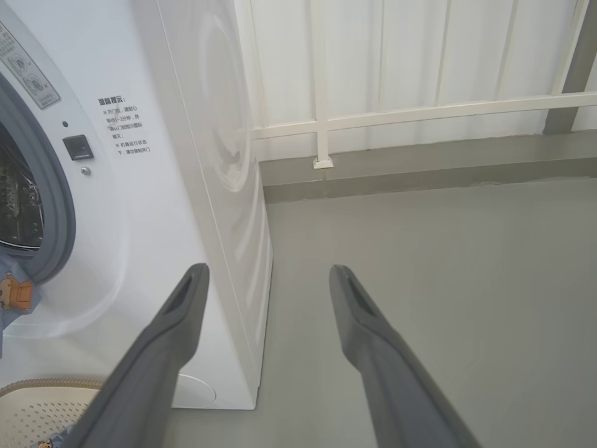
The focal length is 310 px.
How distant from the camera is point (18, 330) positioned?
0.370 meters

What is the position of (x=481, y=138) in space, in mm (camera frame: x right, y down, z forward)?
(629, -297, 1130)

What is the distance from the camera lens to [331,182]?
1006 millimetres

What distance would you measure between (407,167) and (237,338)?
839mm

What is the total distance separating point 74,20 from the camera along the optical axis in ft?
0.601

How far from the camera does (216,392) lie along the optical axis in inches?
16.85

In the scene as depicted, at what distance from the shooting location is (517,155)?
3.321 feet

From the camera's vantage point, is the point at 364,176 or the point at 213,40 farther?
the point at 364,176

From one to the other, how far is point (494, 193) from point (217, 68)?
2.972 feet

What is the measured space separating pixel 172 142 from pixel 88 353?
34.1 centimetres

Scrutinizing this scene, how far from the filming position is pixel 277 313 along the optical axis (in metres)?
0.639

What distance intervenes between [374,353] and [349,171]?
997 mm

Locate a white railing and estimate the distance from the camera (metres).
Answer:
(423, 111), 0.985 metres

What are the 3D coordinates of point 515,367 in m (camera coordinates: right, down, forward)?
(0.340, 0.226, 0.512)

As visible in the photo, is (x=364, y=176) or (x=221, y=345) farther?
(x=364, y=176)

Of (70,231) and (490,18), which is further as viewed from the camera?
(490,18)

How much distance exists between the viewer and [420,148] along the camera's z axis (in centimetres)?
113.6

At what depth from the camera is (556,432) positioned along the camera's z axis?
0.427 m
